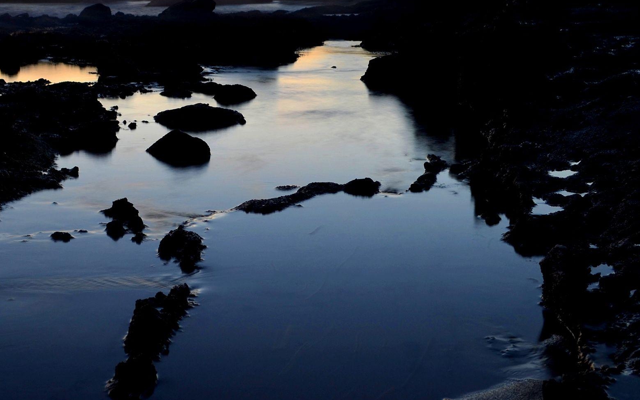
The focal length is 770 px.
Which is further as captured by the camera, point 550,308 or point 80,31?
point 80,31

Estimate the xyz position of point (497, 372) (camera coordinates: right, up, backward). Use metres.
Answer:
(1.78, -1.73, -8.08)

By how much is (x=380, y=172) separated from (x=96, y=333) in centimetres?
975

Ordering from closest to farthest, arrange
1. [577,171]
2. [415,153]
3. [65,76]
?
[577,171], [415,153], [65,76]

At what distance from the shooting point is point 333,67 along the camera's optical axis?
140 ft

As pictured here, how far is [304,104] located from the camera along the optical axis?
28.6 metres

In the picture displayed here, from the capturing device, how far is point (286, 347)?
8.60m

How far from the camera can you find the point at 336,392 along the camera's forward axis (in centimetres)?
765

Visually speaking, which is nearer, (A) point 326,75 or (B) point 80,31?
(A) point 326,75

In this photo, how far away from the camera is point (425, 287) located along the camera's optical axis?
10529 mm

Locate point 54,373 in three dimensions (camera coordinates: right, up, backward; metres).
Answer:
(-2.74, -1.79, -7.83)

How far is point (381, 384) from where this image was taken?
783 centimetres

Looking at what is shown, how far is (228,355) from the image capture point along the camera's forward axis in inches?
330

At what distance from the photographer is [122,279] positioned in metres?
10.4

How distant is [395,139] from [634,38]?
1304cm

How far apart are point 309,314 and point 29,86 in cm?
1909

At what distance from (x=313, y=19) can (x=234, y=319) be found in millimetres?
67965

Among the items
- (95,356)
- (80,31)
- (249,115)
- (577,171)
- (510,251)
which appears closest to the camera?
(95,356)

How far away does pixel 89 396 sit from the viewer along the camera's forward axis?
7404 mm

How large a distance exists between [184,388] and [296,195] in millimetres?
7365

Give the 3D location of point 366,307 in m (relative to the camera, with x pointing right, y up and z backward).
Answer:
(0.57, -1.33, -9.80)

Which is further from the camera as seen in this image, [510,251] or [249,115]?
[249,115]

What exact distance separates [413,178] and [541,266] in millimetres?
6664
